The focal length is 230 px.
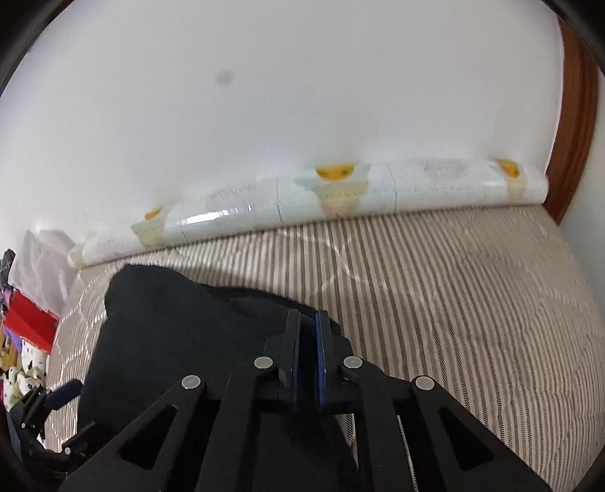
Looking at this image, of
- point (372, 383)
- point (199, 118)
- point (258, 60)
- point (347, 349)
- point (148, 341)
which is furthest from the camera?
point (199, 118)

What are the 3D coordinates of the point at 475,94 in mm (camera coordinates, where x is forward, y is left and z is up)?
(191, -227, 222)

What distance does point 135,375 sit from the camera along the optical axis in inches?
4.29

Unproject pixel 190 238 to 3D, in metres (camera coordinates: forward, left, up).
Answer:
(0.273, 0.149, 0.026)

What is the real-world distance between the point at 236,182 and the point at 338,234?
14.8 centimetres

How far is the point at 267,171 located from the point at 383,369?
250mm

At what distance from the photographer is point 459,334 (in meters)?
0.154

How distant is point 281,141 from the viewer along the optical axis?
253 mm

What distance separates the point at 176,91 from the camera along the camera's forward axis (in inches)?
7.21

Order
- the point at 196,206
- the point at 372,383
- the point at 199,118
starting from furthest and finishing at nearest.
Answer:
the point at 196,206 → the point at 199,118 → the point at 372,383

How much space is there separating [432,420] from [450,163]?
0.291m

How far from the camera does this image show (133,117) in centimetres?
19.2

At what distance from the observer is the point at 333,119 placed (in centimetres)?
23.6

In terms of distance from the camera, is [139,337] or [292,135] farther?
[292,135]

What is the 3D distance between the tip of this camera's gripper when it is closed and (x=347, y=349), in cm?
4.3

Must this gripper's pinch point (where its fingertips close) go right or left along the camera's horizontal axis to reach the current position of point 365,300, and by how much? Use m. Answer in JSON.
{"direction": "right", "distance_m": 0.048}

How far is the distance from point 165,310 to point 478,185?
357 millimetres

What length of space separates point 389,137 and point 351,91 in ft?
0.252

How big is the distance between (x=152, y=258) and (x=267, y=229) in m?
0.182

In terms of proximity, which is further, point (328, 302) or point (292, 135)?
point (292, 135)

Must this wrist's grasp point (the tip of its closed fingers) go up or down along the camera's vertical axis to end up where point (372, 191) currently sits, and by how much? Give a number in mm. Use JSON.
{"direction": "up", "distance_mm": 109}

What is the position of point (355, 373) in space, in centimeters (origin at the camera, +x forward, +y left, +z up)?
(7.1, -1.7, -3.9)

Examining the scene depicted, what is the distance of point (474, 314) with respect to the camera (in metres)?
0.161

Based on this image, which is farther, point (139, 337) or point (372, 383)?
point (139, 337)

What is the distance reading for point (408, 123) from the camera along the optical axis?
237 mm

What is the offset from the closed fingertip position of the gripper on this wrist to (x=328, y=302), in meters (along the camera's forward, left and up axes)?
(0.068, -0.018, -0.001)

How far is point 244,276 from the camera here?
23.1cm
